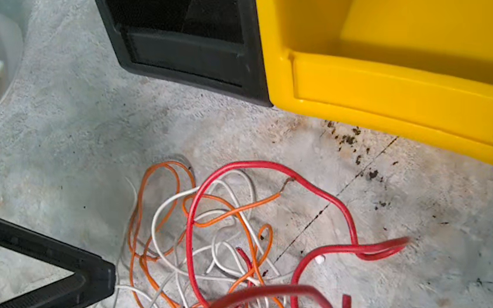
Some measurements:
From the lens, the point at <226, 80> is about 21.9 cm away.
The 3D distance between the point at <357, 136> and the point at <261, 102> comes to 5.3 cm.
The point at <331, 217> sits 20.3 cm from the camera.
